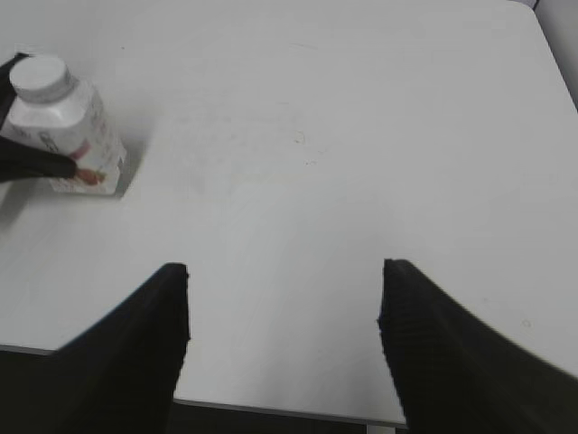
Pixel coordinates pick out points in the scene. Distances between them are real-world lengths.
The straight-line distance between point x=262, y=351 and point x=185, y=203 is 15.9 cm.
Judging by eye, point x=4, y=202 is 41.9 cm from the camera.
Point x=4, y=202 lies at a distance from point x=444, y=380 of about 45.1 cm.
A string stretched from point x=505, y=322 to point x=265, y=268 would measure 19.6 cm.
The camera is separated from point x=265, y=268 by 37.9 cm.
